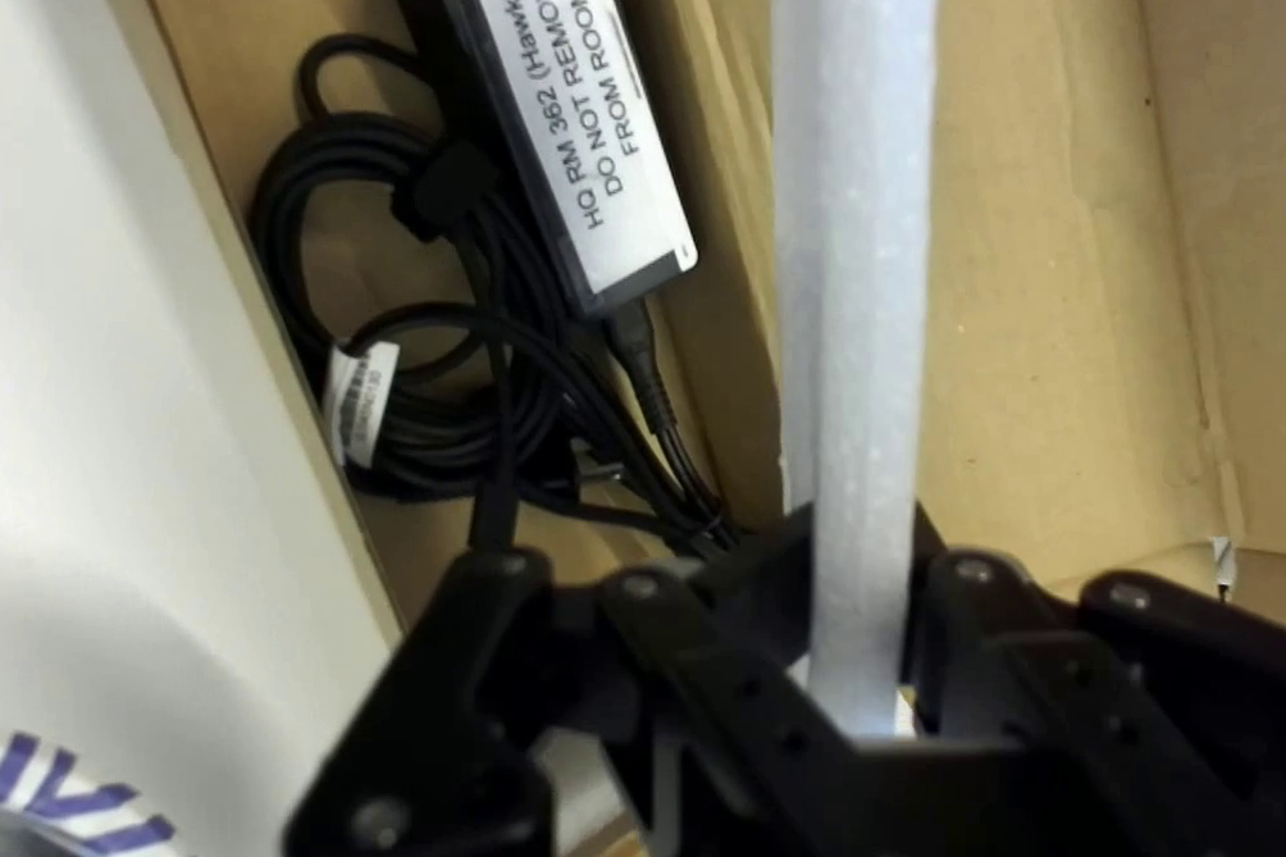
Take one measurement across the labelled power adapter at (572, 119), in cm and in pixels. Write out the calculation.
True span ≈ 3.8 cm
Edges: (507, 142), (646, 93)
Span in the image = √((646 - 507)² + (142 - 93)²) = 147 px
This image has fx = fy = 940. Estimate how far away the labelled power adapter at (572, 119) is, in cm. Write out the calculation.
Distance from the camera = focal length × true span / span in the image = 940 × 3.8 / 147 = 24.3 cm
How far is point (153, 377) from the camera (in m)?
0.223
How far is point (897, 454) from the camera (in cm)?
12.7
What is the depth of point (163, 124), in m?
0.222
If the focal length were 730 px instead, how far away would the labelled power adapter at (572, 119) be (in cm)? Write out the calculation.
Distance from the camera = focal length × true span / span in the image = 730 × 3.8 / 147 = 18.9 cm
